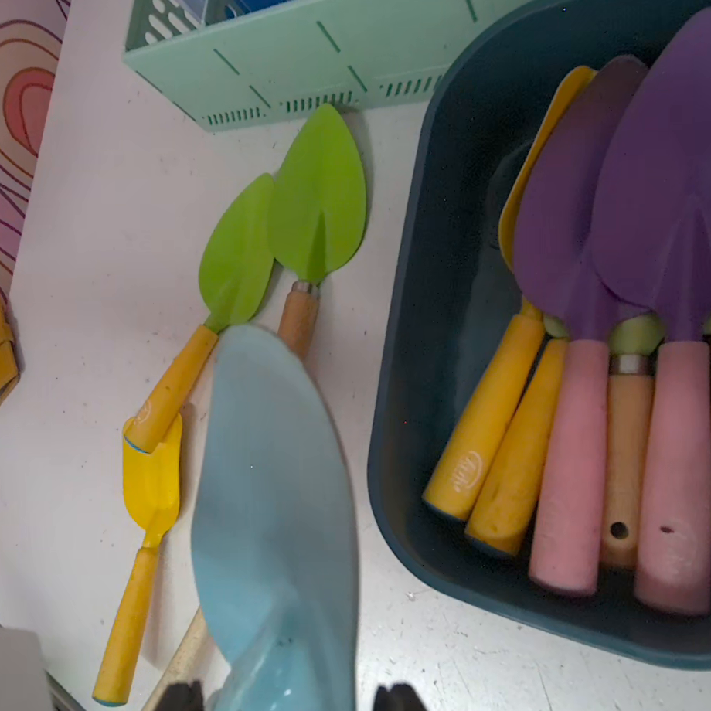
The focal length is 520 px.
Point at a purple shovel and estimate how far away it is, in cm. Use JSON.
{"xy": [558, 280], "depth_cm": 24.2}
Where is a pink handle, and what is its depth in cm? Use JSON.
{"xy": [671, 583], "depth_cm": 20.3}
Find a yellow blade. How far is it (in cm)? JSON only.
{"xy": [151, 470], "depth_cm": 41.5}
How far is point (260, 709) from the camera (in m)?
0.123
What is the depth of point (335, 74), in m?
0.323
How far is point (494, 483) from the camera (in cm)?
24.8
